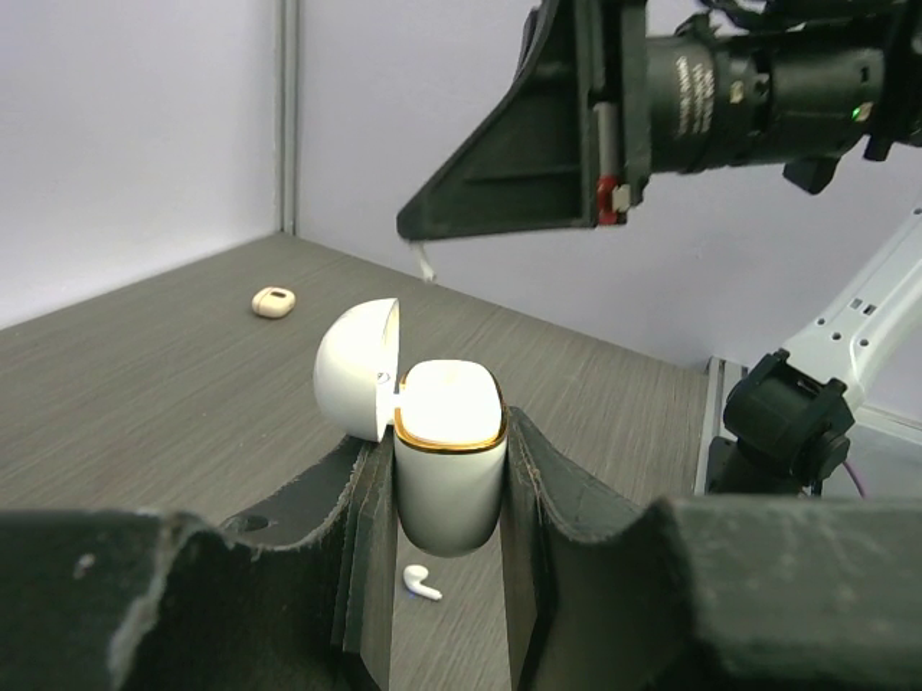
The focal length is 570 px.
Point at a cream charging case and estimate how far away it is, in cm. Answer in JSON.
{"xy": [447, 411], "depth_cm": 11.1}
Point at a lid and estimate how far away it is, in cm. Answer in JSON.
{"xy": [360, 349], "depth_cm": 10.3}
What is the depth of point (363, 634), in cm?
8.5
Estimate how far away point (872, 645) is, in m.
0.030
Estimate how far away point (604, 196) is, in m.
0.224
